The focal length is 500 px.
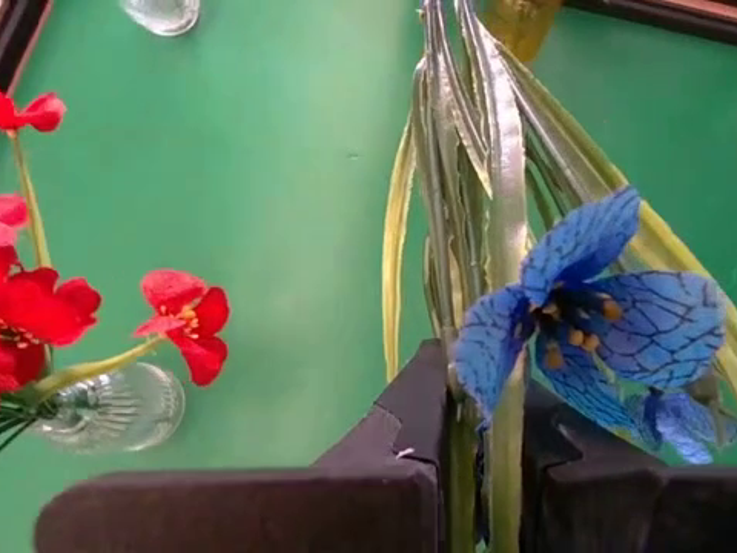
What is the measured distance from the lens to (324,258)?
43.7cm

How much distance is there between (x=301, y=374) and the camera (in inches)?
16.22

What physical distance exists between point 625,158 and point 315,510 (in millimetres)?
520

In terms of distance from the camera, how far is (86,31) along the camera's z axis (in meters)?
0.486

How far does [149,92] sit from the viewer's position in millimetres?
473

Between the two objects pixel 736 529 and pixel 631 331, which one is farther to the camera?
pixel 631 331

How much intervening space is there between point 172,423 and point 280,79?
0.318 meters

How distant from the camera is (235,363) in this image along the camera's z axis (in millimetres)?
413

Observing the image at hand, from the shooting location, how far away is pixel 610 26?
0.505m

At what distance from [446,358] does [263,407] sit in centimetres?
33.8

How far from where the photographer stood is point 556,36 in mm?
500

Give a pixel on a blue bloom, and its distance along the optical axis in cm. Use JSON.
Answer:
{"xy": [590, 314], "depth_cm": 7.9}

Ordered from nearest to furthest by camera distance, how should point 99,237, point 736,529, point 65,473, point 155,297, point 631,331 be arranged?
point 736,529
point 631,331
point 155,297
point 65,473
point 99,237

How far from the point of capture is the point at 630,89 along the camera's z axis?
1.599ft

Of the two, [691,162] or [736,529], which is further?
[691,162]

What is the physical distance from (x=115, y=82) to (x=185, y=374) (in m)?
0.276

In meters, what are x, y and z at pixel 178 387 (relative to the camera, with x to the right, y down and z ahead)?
(-0.147, 0.087, 0.402)

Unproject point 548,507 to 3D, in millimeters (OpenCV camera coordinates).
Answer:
(20, 26, 54)
